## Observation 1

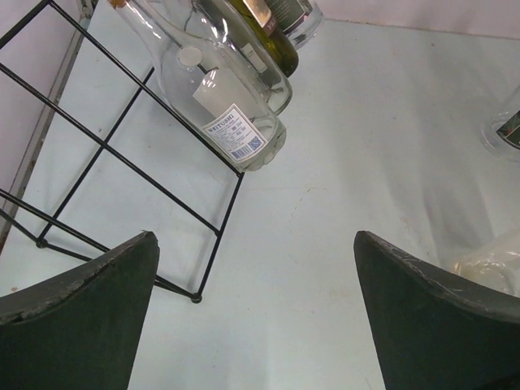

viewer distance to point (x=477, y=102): 24 inches
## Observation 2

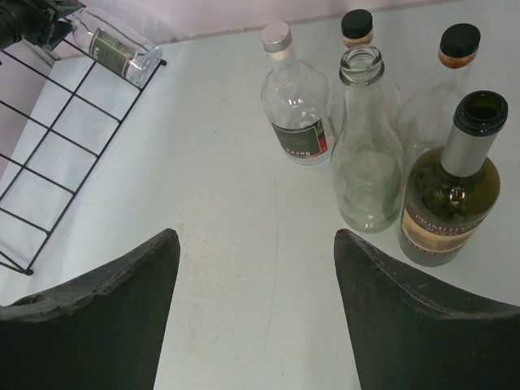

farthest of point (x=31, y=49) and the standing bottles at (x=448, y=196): point (x=31, y=49)
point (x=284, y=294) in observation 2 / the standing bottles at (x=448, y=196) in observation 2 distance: 11 inches
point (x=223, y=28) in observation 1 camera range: 17 inches
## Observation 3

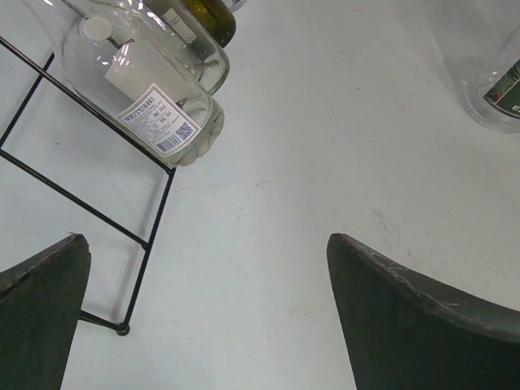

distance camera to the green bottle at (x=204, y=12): 19 inches
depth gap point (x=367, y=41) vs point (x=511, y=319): 22 inches
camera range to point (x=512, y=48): 20 inches
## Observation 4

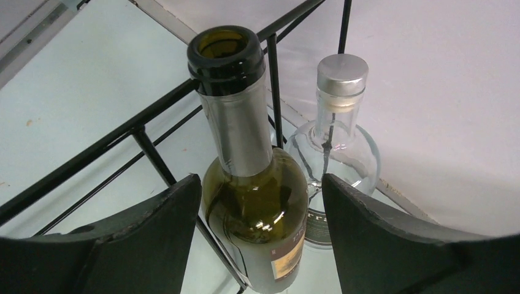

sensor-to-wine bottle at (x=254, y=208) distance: 6 inches
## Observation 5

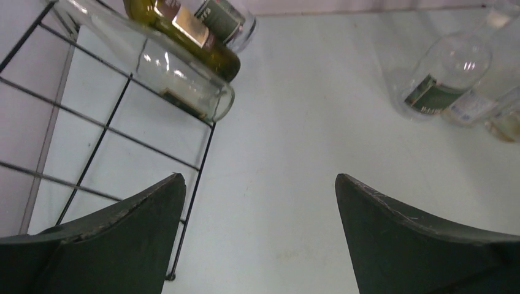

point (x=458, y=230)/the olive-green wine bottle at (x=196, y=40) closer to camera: point (x=458, y=230)
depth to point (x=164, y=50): 15 inches
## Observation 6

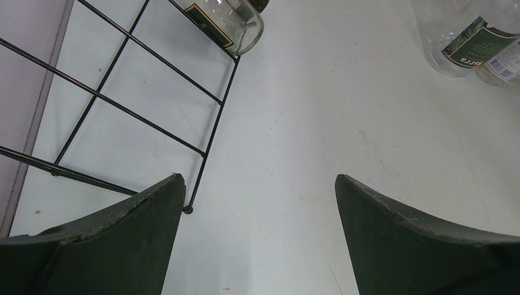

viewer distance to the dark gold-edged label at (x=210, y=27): 15 inches
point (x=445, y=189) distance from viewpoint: 16 inches
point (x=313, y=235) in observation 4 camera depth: 11 inches
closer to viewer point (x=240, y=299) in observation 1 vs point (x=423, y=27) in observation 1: point (x=240, y=299) in observation 1
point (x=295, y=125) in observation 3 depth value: 21 inches
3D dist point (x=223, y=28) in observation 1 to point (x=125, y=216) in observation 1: 10 inches
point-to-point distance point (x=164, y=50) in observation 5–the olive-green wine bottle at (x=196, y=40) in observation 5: 3 inches
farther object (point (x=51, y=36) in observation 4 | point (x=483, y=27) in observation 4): point (x=51, y=36) in observation 4
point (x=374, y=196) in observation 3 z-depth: 19 inches
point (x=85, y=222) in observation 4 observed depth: 10 inches
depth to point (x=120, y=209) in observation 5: 4 inches
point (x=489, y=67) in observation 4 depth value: 9 inches
